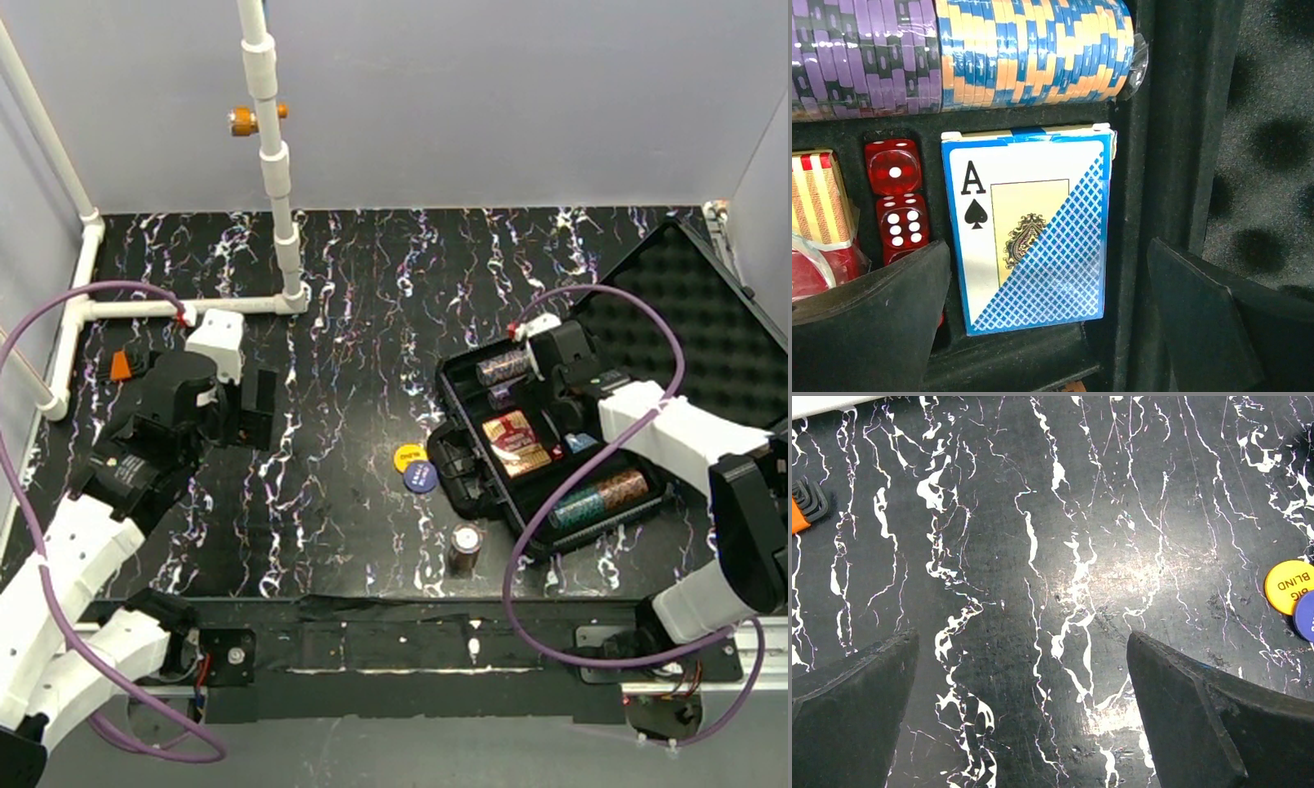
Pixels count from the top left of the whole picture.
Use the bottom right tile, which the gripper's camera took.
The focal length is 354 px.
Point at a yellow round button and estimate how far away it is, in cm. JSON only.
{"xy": [1294, 585], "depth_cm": 30.4}
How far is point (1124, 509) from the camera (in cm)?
32.9
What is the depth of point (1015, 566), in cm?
33.2
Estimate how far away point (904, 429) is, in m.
0.36
